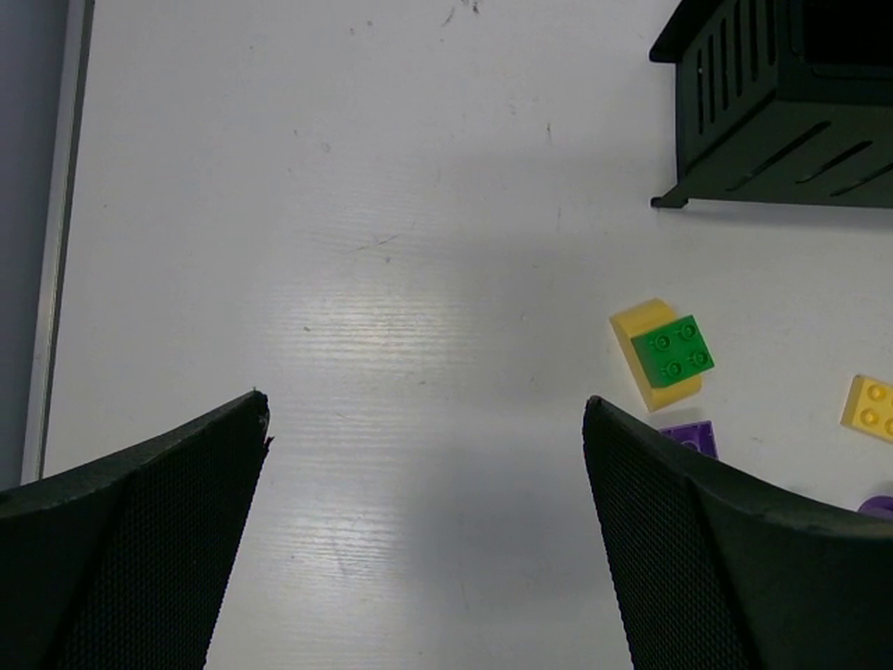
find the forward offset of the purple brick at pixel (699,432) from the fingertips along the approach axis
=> approx. 3.1 in
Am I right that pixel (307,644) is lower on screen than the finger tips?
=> yes
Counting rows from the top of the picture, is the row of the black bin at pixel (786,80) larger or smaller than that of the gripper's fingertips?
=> smaller
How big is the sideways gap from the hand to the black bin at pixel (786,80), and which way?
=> 5.7 in to the right
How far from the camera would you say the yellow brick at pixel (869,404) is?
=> approx. 13.0 in
